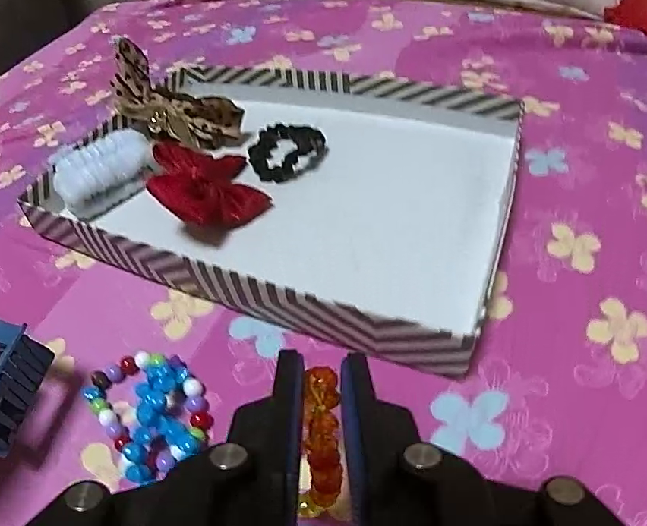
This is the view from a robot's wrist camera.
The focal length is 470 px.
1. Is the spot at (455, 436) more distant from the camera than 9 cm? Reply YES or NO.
YES
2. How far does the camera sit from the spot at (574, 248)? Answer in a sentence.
It's about 25.7 cm away.
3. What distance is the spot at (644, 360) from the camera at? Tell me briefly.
Around 19.7 cm.
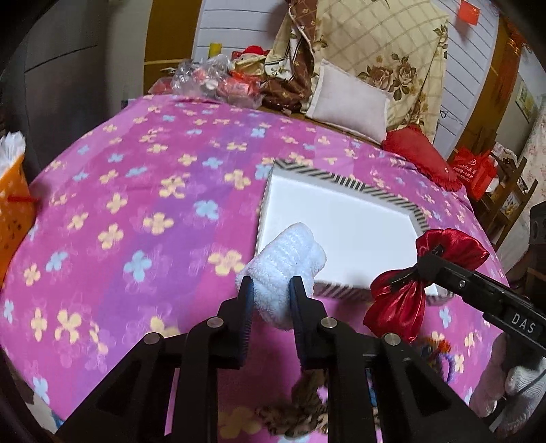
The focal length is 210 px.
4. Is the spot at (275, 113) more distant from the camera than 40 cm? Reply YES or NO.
YES
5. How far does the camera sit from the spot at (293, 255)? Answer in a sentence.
It's about 12.8 cm away.
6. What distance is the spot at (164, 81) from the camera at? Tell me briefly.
Around 66.0 cm.
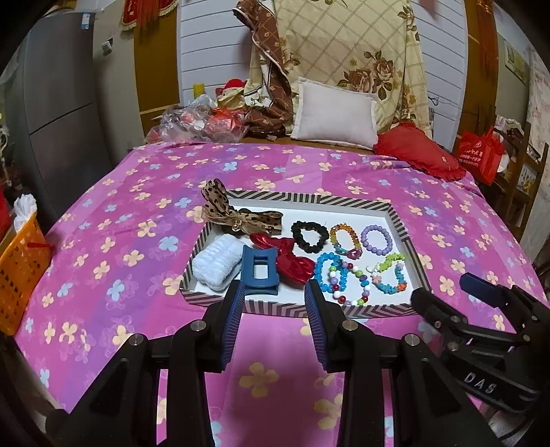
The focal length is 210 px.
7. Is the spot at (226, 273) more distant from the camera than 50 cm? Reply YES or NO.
NO
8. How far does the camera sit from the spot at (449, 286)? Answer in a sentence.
It's about 26.1 cm away.
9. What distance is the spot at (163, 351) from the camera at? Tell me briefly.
Around 6.5 cm.
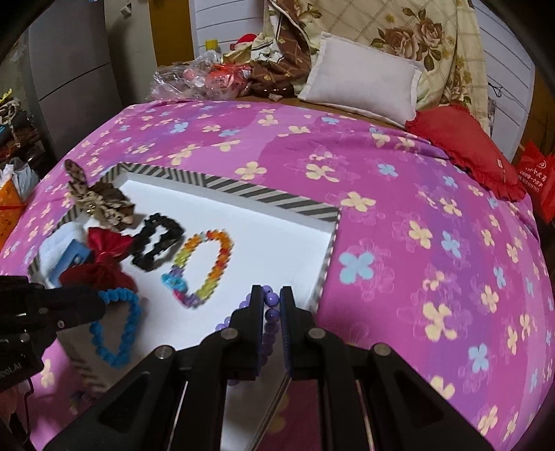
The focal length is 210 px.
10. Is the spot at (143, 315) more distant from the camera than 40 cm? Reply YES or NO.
NO
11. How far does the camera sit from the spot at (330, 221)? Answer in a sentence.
It's about 19.1 cm away.
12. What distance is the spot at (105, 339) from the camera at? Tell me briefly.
Around 13.8 cm.
